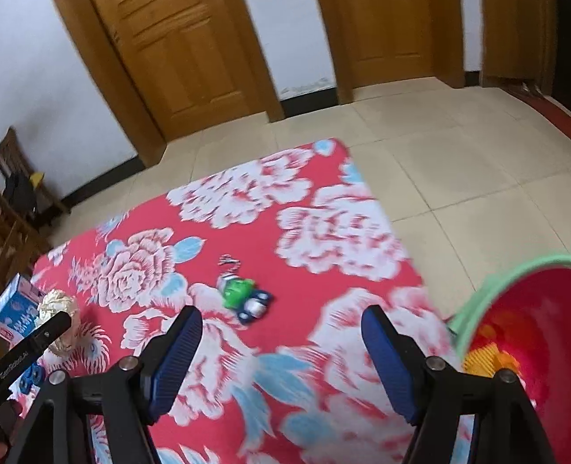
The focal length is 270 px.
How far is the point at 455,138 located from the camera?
110.3 cm

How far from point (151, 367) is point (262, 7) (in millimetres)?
1552

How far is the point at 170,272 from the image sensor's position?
0.248m

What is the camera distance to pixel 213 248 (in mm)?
253

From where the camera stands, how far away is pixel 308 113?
5.093ft

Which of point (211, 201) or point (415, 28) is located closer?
point (211, 201)

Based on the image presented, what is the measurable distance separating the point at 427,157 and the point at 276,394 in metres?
1.194

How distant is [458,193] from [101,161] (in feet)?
6.936

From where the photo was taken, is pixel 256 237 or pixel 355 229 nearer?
pixel 355 229

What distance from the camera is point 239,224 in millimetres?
265

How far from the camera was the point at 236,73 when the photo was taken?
1.493 m

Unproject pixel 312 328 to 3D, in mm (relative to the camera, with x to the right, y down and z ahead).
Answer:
(19, 67, 179)

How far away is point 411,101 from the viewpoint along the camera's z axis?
1.403m

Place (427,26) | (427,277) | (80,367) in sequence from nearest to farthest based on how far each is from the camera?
(80,367)
(427,277)
(427,26)

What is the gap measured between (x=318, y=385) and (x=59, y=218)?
2561mm

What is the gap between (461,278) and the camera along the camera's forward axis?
2.285 feet

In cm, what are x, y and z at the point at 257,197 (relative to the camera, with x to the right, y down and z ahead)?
(-3.0, -3.7, 28.5)

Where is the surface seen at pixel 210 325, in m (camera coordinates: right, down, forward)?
(-0.059, 0.074, 0.200)

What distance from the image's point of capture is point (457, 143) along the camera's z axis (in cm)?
107.9

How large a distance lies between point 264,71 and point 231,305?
1.491 metres

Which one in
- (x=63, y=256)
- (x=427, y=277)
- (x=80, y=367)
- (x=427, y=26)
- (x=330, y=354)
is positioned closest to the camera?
(x=330, y=354)

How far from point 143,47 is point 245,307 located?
6.137ft

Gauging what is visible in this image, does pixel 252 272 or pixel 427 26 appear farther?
pixel 427 26
